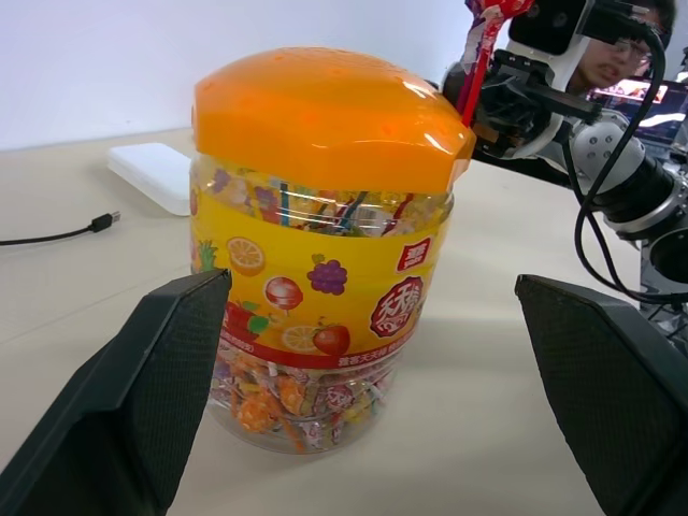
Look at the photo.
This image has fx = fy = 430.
The span of the jar from edge to edge is 4.8 inches.
Tip to tip, the jar measures about 8.9 inches.
